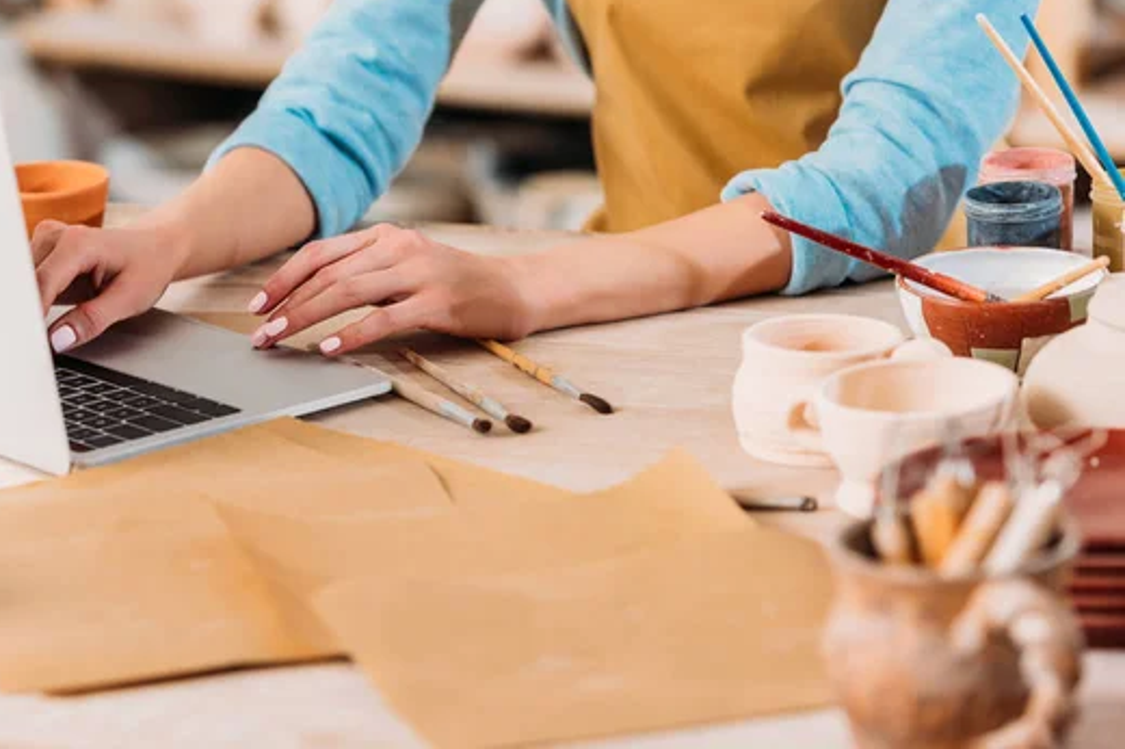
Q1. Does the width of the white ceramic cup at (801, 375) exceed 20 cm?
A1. No

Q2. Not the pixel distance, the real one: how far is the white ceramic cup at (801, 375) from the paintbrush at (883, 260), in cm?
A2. Straight line: 12.7 cm.

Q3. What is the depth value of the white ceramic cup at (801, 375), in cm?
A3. 156.3 cm.

